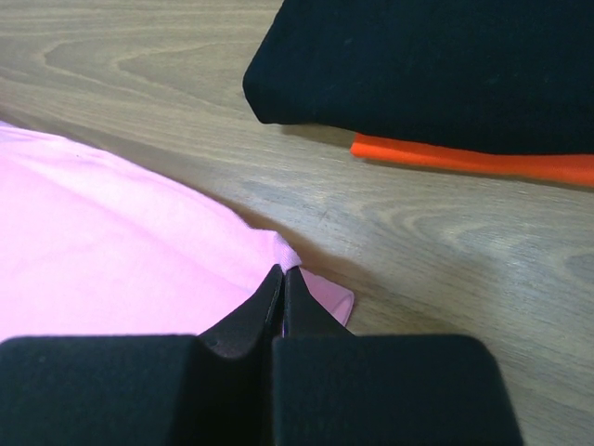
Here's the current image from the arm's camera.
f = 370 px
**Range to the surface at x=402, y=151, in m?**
Roughly 0.182 meters from the viewpoint.

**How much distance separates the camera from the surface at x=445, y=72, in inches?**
The surface at x=445, y=72 sits about 5.9 inches away.

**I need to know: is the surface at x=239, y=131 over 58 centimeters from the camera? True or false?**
false

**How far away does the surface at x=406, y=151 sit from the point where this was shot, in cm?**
Somewhere near 18.1 centimeters.

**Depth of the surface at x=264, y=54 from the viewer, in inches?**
It's roughly 7.8 inches from the lens.

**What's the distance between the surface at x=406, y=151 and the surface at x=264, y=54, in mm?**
That's roughly 94 millimeters.

